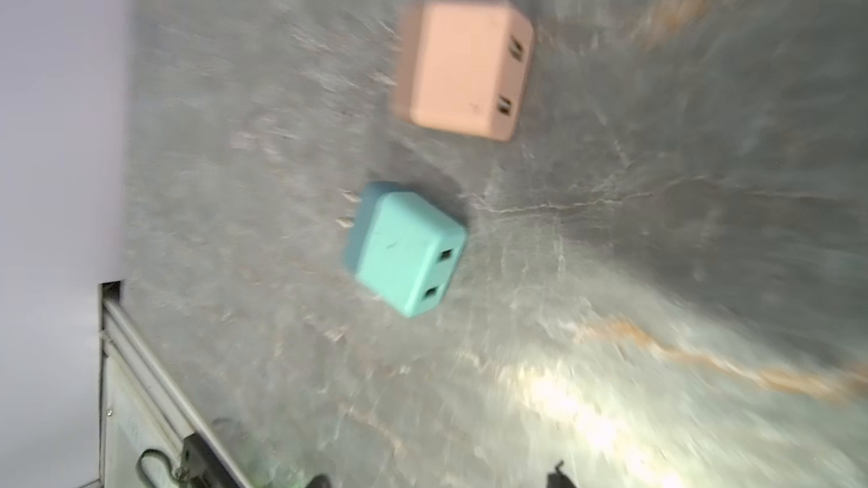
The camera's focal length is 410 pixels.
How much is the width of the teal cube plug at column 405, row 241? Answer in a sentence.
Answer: The width of the teal cube plug at column 405, row 241 is 4.8 cm.
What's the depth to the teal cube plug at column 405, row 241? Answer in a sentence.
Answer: From where the picture was taken, the teal cube plug at column 405, row 241 is about 16.6 cm away.
